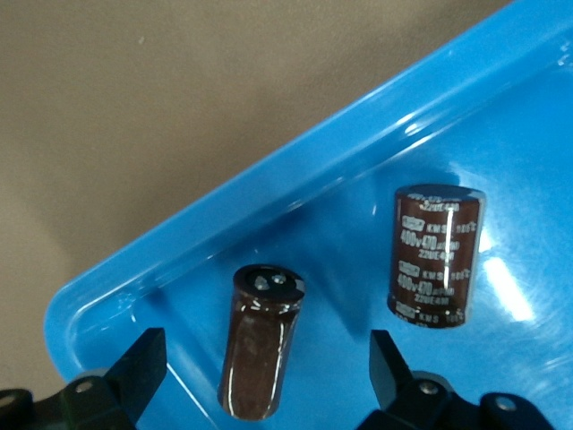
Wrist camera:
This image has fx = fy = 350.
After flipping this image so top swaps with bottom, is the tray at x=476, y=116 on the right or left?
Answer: right
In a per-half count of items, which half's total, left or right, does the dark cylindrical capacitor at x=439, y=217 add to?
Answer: right
